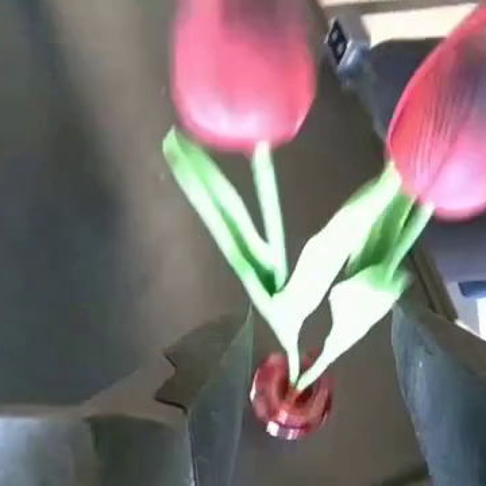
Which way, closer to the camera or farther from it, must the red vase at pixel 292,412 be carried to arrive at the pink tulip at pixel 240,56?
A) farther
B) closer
B

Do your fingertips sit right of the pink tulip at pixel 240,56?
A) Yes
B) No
A

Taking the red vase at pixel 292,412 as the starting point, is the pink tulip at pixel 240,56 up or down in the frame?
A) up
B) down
A

